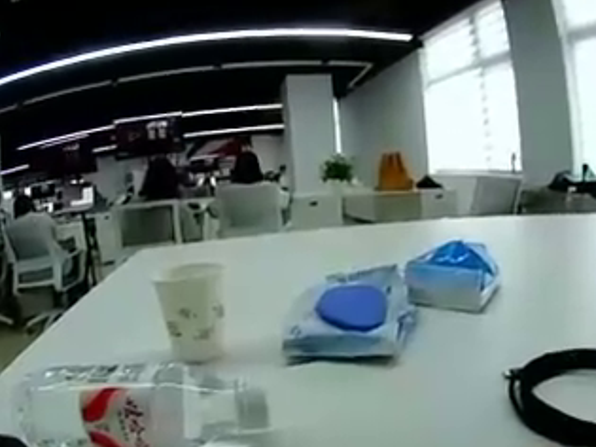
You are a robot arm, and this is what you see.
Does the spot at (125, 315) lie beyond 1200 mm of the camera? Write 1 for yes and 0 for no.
0
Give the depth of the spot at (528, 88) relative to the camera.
2851 mm.
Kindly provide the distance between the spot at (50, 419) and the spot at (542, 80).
3530 mm.
